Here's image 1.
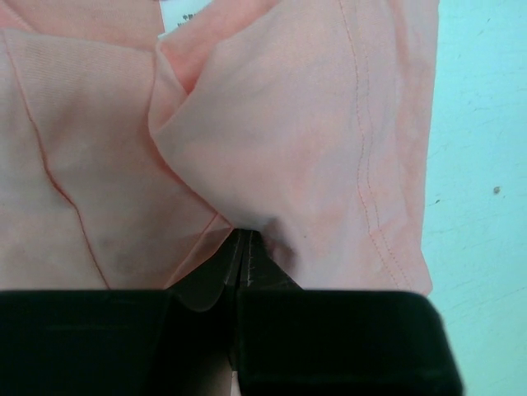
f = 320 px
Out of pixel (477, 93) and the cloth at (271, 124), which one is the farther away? pixel (477, 93)
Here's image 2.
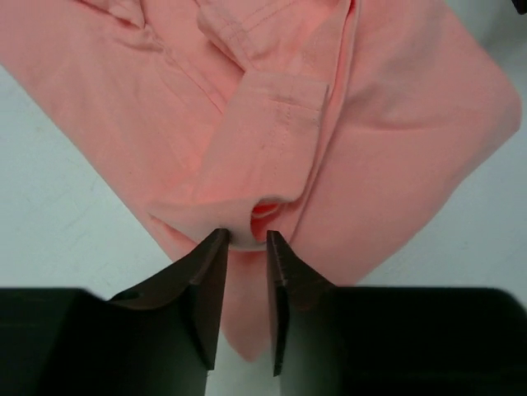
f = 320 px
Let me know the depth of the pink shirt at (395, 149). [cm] 20.3 cm
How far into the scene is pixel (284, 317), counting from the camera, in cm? 5.7 cm
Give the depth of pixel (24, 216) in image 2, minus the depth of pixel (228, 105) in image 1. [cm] 8.5 cm
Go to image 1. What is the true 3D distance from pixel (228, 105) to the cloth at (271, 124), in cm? 2.0 cm
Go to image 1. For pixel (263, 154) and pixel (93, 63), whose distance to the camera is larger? pixel (263, 154)
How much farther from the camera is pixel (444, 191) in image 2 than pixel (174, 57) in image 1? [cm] 8.4 cm
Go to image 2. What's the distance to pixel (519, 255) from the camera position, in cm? 20.4 cm
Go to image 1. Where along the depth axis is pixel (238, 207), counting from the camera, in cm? 13.4 cm
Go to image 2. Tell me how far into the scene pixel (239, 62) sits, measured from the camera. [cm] 19.0 cm
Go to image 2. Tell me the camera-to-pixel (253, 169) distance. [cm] 17.0 cm
